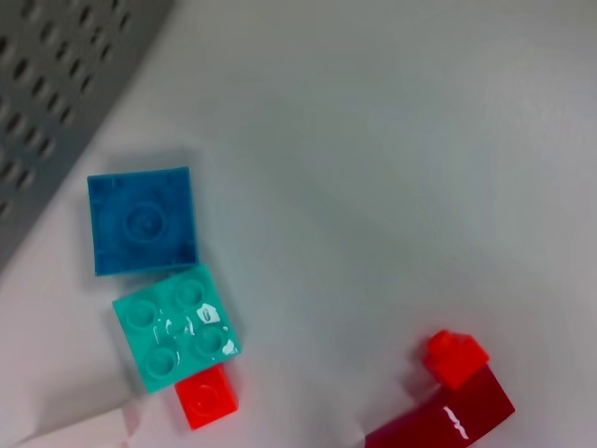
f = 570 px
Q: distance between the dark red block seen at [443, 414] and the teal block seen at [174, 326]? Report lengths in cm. Looks like 8.9 cm.
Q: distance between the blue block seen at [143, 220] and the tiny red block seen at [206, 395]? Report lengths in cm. Looks like 5.8 cm.
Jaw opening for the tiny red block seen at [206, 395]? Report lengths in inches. Maybe 0.6 in.
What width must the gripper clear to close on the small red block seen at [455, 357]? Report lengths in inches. Best guess: 0.7 in.
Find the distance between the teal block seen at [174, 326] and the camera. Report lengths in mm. Estimated at 178 mm.
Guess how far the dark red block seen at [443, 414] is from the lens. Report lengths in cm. Somewhere near 18.1 cm.
